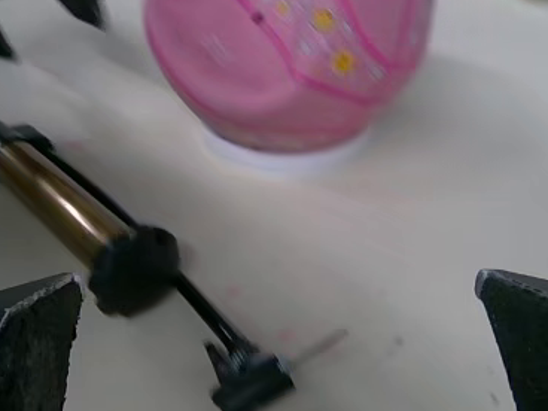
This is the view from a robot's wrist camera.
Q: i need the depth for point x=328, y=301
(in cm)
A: I'd estimate 27.0 cm.
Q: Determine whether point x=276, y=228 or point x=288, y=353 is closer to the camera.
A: Point x=288, y=353 is closer.
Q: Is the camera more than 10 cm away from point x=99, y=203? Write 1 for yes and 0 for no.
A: 1
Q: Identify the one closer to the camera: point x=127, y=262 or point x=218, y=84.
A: Point x=127, y=262.
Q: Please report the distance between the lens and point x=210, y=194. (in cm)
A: Estimated at 33.4 cm.
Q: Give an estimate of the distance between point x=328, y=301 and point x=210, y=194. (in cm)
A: Approximately 10.2 cm.
